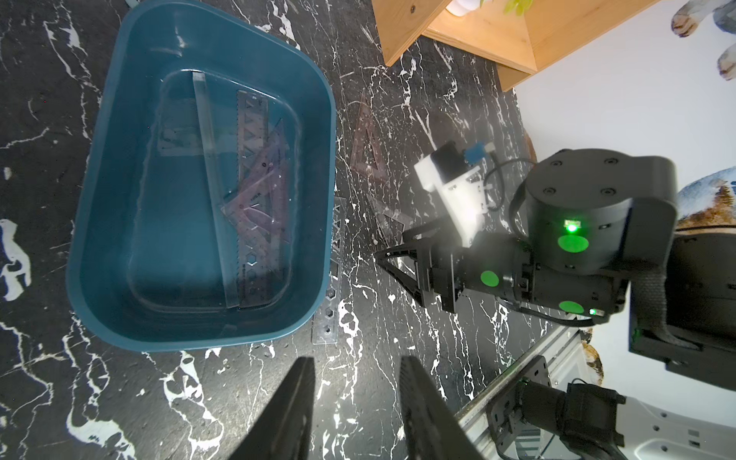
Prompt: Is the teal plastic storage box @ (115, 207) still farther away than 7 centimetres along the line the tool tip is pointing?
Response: yes

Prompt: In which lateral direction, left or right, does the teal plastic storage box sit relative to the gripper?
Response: left

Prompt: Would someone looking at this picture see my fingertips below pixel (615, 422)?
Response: no

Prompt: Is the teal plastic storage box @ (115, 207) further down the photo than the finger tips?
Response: no

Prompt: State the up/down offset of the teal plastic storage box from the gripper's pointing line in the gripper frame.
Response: 1.3 centimetres up

